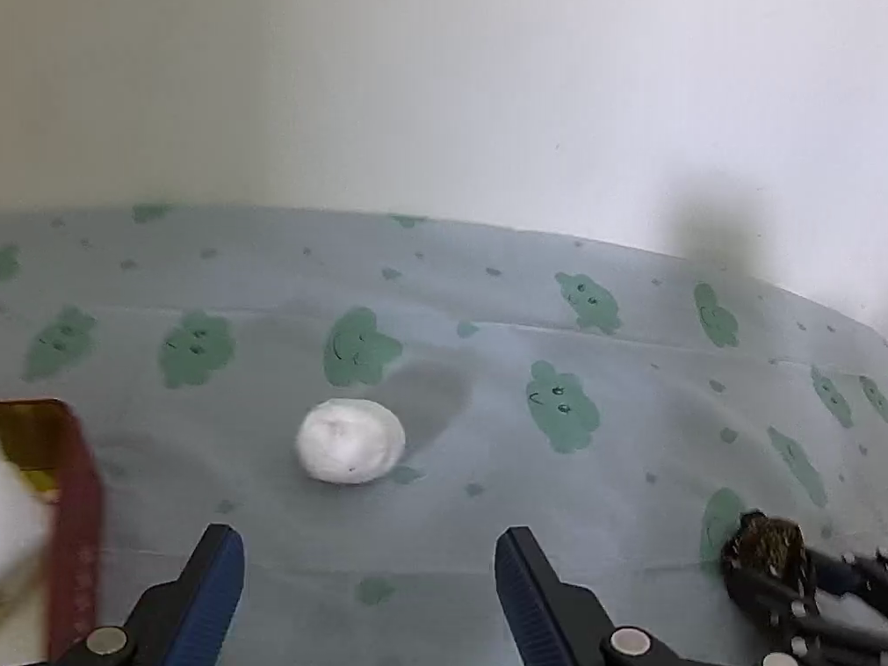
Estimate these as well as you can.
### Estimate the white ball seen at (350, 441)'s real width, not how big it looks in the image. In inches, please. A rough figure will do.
Around 2 in.

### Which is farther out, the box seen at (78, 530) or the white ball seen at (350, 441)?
The white ball.

